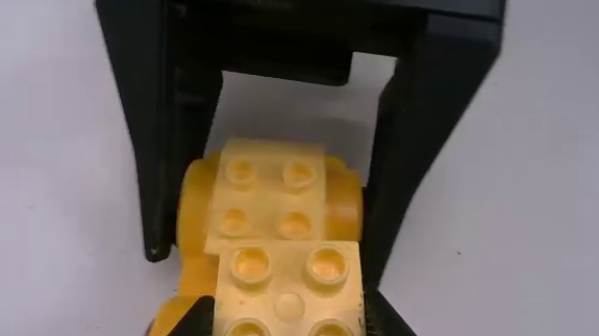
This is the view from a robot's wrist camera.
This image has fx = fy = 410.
To bring the fingertips to the pale yellow four-stud brick at (x=289, y=314), the gripper must move 0.000 meters to the left, 0.006 meters up and 0.005 meters back.
